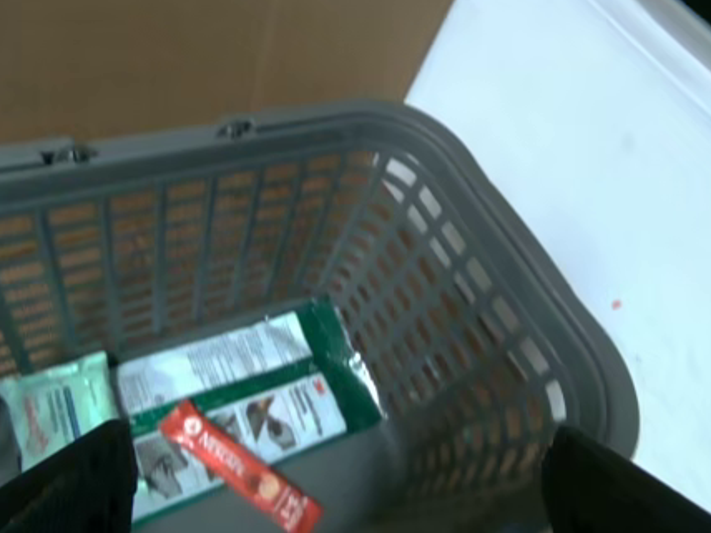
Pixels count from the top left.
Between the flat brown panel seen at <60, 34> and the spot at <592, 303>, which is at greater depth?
I'd go with the spot at <592, 303>.

